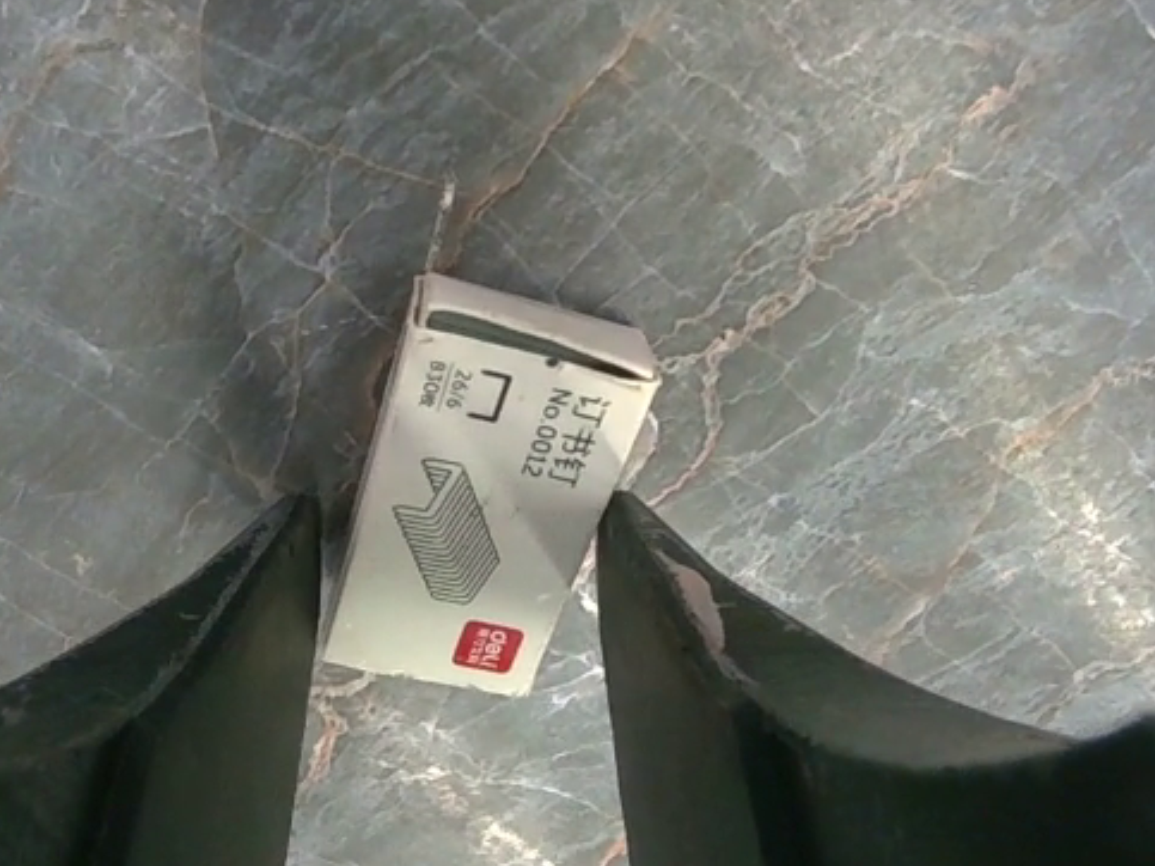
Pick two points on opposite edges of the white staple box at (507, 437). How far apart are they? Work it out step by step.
Actual span ≈ 5.4 cm
Edges: (441, 682), (544, 303)
Span in the image = √((544 - 441)² + (682 - 303)²) = 393 px
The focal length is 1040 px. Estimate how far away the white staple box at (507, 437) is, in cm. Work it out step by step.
Depth = focal length × actual span / span in the image = 1040 × 5.4 / 393 = 14.3 cm
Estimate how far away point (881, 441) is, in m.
0.148
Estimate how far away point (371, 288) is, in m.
0.133
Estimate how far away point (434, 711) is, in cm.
17.2
